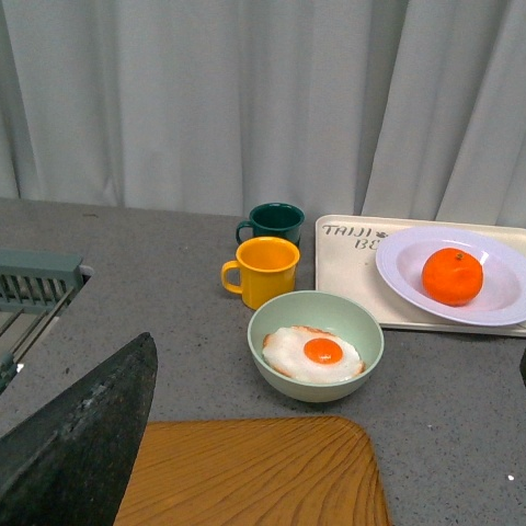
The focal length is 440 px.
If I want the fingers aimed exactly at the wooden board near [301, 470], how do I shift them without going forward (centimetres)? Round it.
It needs 0 cm left and 26 cm down.
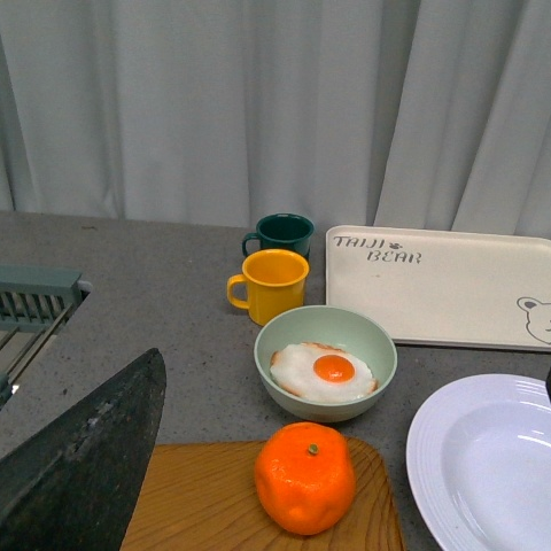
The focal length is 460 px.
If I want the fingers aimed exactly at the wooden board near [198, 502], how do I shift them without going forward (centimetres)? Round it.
It needs 10 cm left and 25 cm down.
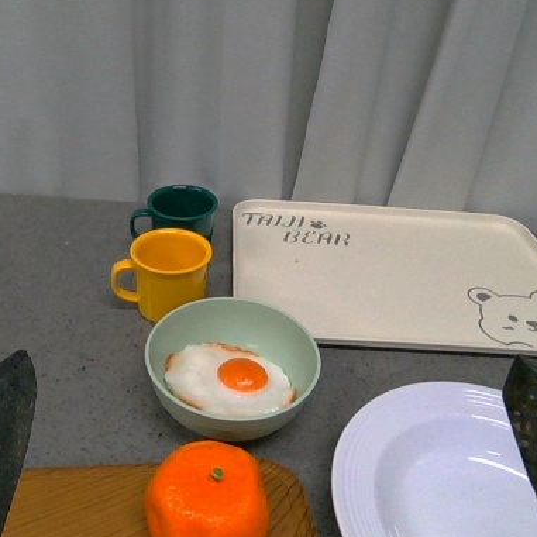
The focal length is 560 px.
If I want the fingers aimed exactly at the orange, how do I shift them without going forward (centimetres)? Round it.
It needs 1 cm left and 20 cm down.
